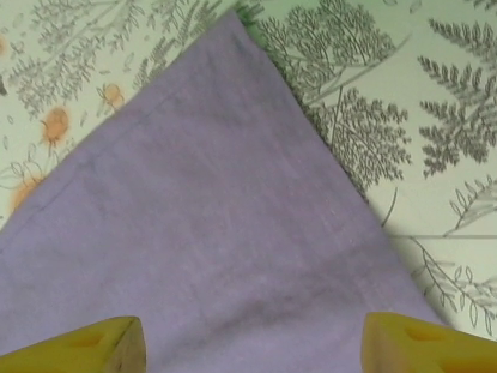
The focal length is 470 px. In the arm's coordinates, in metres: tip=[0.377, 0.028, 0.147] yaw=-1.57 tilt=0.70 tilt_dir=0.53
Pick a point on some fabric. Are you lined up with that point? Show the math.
Fabric: pixel (202, 217)
Where the gripper would land if lowered vertically: (362, 275)
Error right in the picture ~ -0.081 m
Error up in the picture ~ 0.027 m
Picture right, in the arm's axes = (cos(yaw), sin(yaw)) = (cos(-1.57), sin(-1.57)) = (0.001, -1.000)
Picture up, in the arm's axes = (-sin(yaw), cos(yaw)) = (1.000, 0.001)
Move = error right * picture right + error up * picture up = -0.081 * (0.001, -1.000) + 0.027 * (1.000, 0.001) = (0.027, 0.081) m
New position = tip + move = (0.377, 0.028) + (0.027, 0.081) = (0.404, 0.109) m
Length of the move = sqrt(0.027**2 + 0.081**2) = 0.085 m
Lined up (within 0.02 m)? 0.085 >= 0.02, so no
